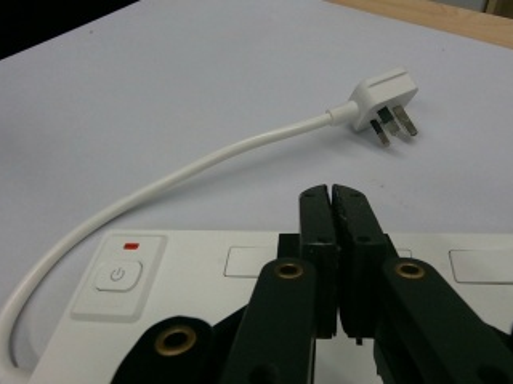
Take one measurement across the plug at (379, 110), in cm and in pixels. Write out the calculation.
Physical span ≈ 3.6 cm
Edge pixels: (351, 121), (409, 100)
Span in the image = √((409 - 351)² + (121 - 100)²) = 62 px
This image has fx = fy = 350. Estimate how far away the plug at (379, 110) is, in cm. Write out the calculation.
Distance from the camera = focal length × physical span / span in the image = 350 × 3.6 / 62 = 20.3 cm
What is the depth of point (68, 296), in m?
0.17
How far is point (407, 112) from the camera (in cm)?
22.8
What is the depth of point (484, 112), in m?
0.22
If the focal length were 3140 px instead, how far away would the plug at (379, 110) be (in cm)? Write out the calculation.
Distance from the camera = focal length × physical span / span in the image = 3140 × 3.6 / 62 = 182.3 cm
